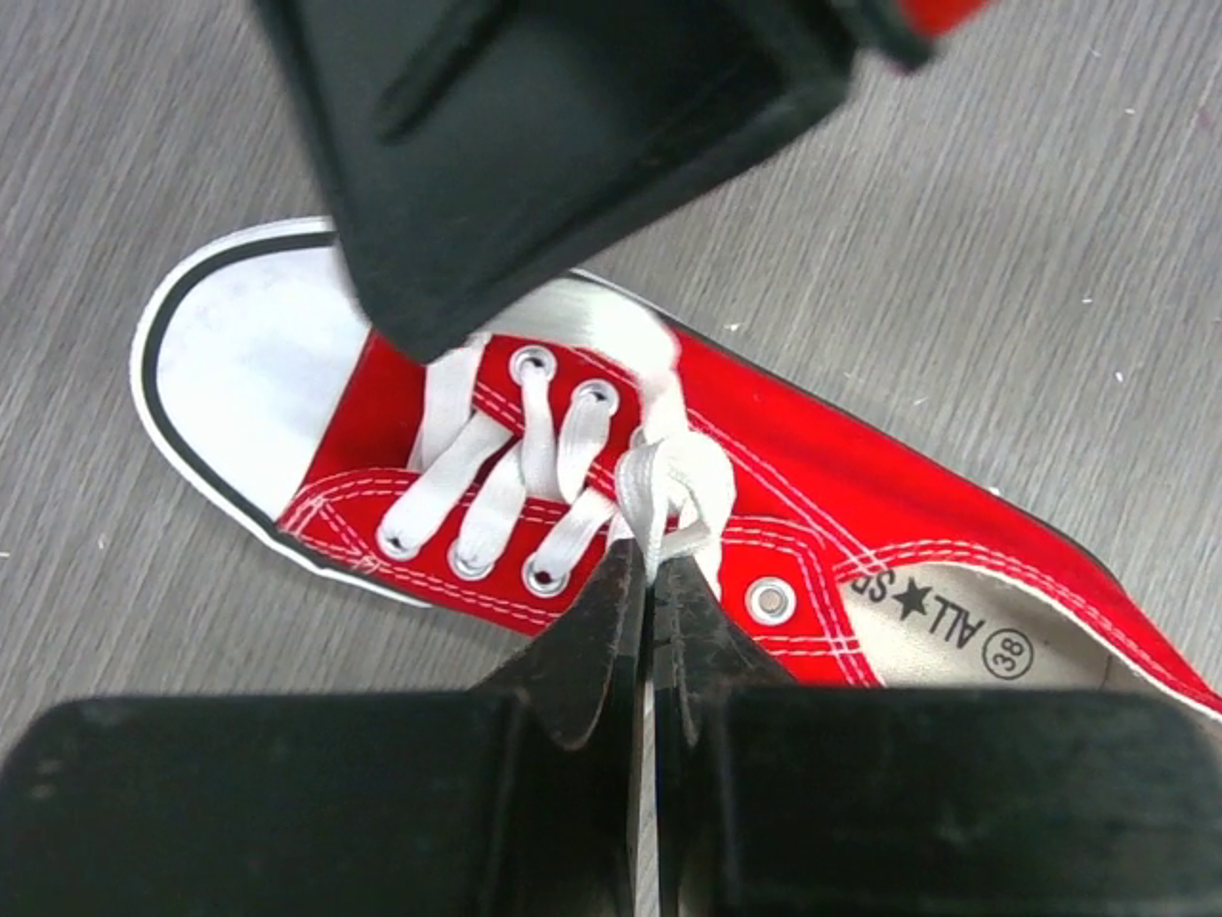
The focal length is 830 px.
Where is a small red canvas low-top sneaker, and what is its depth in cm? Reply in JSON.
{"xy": [443, 478], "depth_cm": 17.4}
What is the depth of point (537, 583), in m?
0.173
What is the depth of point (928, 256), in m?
0.232
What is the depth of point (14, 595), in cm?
21.3
